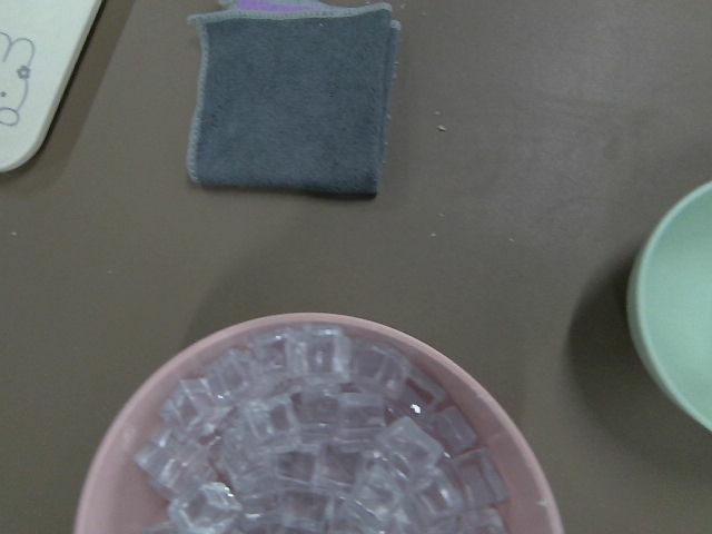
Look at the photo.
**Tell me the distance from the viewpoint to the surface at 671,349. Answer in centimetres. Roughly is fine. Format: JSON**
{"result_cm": 29}

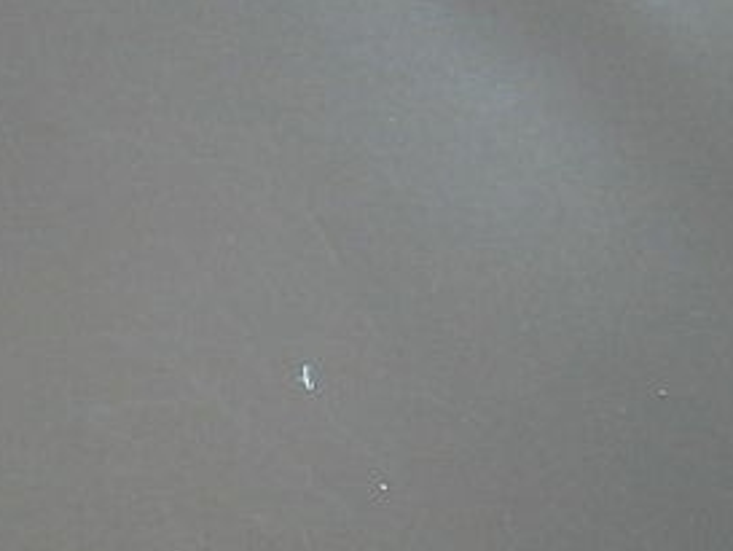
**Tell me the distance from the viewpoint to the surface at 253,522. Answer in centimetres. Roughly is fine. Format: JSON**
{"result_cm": 32}

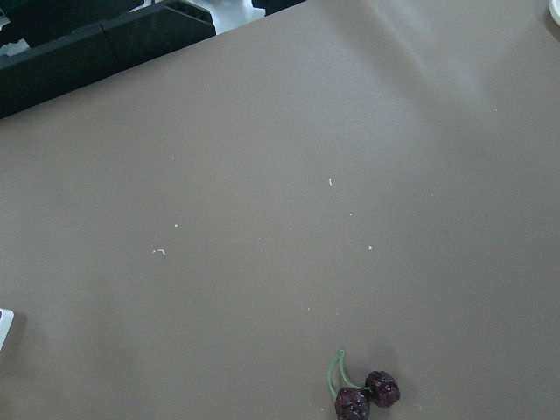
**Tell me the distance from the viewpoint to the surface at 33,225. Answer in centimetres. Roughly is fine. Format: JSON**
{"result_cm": 36}

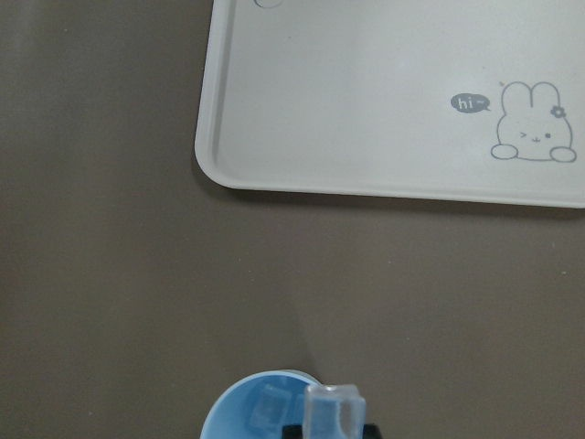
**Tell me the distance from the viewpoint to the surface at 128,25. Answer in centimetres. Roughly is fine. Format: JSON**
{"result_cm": 35}

